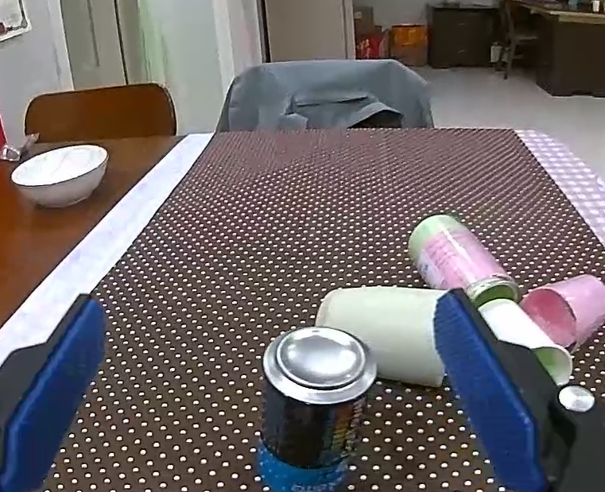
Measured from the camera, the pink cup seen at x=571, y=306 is 0.364 meters away.
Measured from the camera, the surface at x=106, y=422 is 0.361 meters away.
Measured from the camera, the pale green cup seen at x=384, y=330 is 0.365 meters away.
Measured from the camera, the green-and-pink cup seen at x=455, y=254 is 0.437 meters away.
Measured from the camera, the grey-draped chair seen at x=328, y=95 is 1.138 meters away.
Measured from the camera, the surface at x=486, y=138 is 0.853 meters away.
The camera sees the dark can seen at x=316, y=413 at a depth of 0.254 meters.
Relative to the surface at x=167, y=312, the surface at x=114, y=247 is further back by 0.112 meters.
